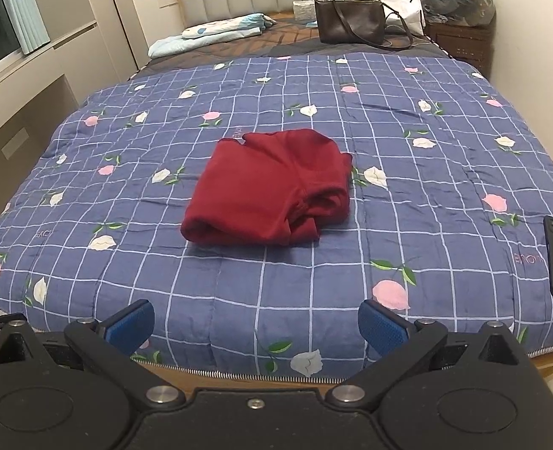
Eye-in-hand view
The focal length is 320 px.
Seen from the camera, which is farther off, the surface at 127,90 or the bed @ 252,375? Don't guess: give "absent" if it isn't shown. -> I think the surface at 127,90.
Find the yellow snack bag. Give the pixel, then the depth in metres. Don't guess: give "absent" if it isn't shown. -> absent
